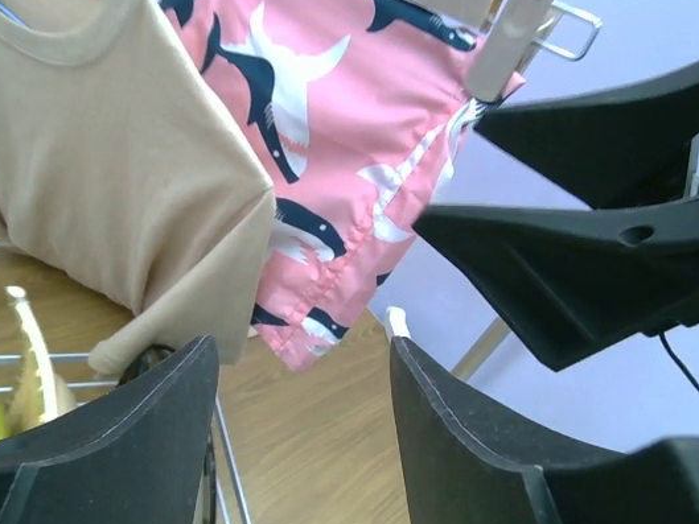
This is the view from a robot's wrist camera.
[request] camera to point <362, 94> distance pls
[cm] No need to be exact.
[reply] 31 cm.
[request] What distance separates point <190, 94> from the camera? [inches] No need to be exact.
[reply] 11 in.
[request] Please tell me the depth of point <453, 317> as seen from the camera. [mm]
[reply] 812 mm.
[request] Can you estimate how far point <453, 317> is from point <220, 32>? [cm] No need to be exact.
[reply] 57 cm.
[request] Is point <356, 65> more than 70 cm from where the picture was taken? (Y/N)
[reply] N.
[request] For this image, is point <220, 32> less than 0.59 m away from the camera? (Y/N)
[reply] Y.
